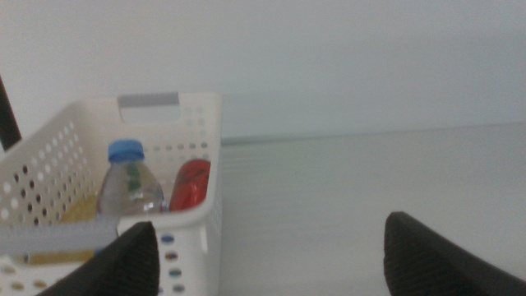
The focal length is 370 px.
* **fingertips to the bottle at 130,196 along approach axis:** 22.6 centimeters
* **the bottle at 130,196 horizontal offset from tool tip:** 13.4 centimeters to the left
